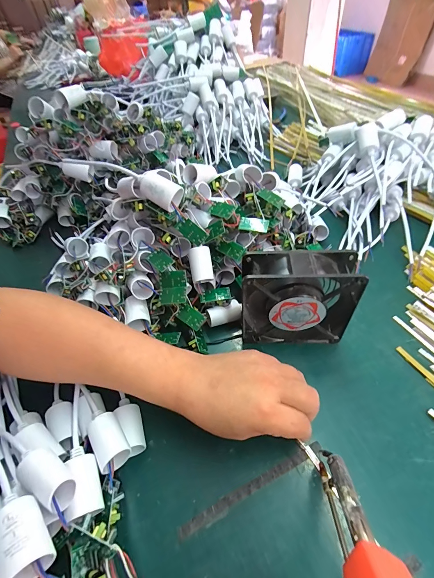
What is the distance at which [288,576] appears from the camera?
0.224 m

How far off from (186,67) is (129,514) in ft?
3.007

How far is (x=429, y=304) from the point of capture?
1.222 ft

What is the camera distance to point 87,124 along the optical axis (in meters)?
0.500

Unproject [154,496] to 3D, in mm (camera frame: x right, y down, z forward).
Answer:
(-58, 192, 266)

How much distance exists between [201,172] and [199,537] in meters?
0.391

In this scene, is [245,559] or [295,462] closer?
[245,559]

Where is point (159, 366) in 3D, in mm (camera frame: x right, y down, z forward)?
(-52, 70, 261)

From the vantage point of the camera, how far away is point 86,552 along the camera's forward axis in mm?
219

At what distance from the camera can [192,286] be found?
38.1 centimetres

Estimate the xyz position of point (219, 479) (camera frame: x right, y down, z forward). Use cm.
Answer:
(0.2, 17.9, 27.0)

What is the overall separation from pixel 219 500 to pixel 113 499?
92 mm

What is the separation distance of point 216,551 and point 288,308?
223 millimetres

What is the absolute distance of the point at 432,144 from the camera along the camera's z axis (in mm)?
492

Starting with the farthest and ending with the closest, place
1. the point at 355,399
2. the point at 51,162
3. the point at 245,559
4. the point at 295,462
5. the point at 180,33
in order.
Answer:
the point at 180,33, the point at 51,162, the point at 355,399, the point at 295,462, the point at 245,559

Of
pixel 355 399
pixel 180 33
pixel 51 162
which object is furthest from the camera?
pixel 180 33

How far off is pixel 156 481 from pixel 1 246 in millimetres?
507

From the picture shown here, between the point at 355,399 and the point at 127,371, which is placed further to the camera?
the point at 355,399

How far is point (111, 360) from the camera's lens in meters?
0.258

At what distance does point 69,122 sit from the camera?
0.480 m

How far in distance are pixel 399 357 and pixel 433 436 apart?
85mm

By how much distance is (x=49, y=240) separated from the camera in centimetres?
53.7

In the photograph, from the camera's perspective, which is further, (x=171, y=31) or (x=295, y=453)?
(x=171, y=31)
